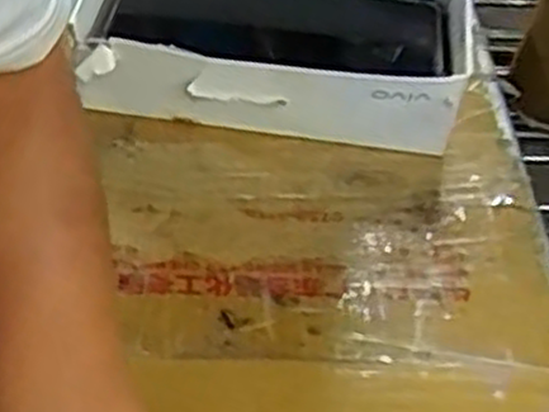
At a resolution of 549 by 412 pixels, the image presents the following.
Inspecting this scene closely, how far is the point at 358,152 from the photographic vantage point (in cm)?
44.5

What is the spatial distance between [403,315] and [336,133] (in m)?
0.104

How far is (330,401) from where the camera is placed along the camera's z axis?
34.3 cm

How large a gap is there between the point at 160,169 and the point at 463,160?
0.148 meters

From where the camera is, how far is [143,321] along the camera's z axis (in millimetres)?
361

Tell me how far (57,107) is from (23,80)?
18 millimetres

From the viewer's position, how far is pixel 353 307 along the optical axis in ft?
1.248

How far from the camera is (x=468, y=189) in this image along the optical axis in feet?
1.432

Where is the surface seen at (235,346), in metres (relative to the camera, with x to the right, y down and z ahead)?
(-0.016, 0.058, 0.360)

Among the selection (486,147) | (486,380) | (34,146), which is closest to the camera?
(34,146)

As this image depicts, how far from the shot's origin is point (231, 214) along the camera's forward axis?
0.411 meters

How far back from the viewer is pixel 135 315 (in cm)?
36.3

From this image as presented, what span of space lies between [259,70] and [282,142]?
0.164 ft

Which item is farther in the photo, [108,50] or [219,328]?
[108,50]

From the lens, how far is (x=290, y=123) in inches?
17.20

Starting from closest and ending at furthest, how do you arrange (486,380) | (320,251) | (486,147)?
(486,380) → (320,251) → (486,147)

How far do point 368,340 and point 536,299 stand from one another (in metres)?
0.077

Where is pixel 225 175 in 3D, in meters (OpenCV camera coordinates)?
(-0.024, -0.014, 0.426)

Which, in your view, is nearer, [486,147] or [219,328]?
[219,328]

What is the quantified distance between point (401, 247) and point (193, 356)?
0.364 ft

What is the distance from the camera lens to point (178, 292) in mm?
376

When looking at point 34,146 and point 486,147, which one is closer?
point 34,146

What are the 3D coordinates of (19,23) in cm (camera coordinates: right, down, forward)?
(-8.7, -6.2, 29.7)
